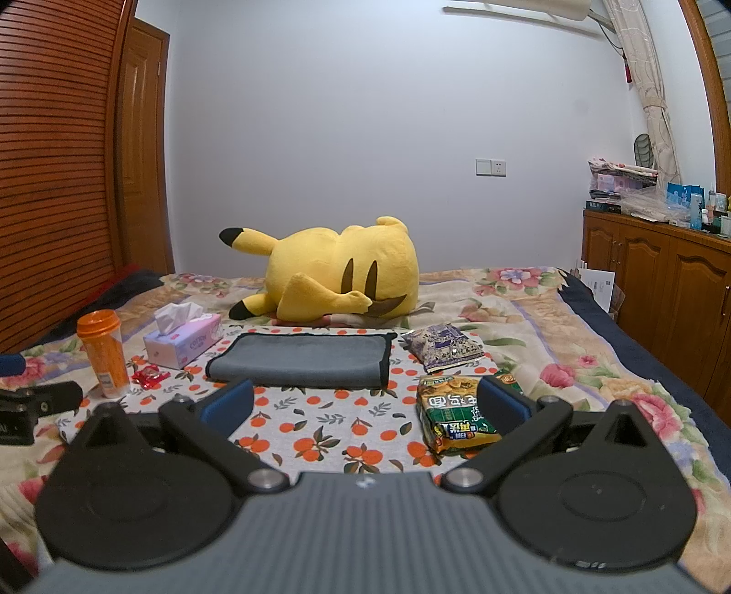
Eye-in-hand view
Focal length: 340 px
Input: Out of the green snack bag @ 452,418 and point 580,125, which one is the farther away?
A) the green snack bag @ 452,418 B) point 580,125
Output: B)
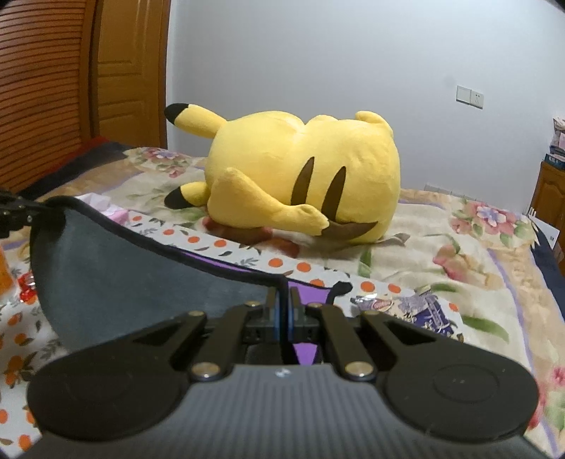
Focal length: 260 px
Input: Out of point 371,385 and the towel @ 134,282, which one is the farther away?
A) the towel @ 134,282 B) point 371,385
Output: A)
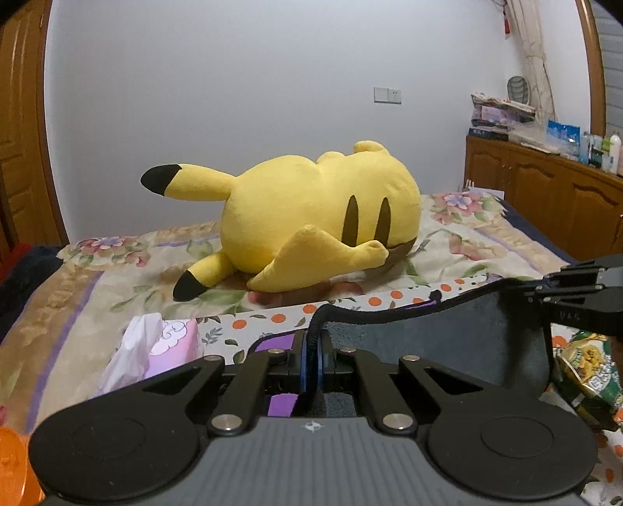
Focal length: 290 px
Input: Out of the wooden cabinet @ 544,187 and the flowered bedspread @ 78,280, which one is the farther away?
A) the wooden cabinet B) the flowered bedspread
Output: A)
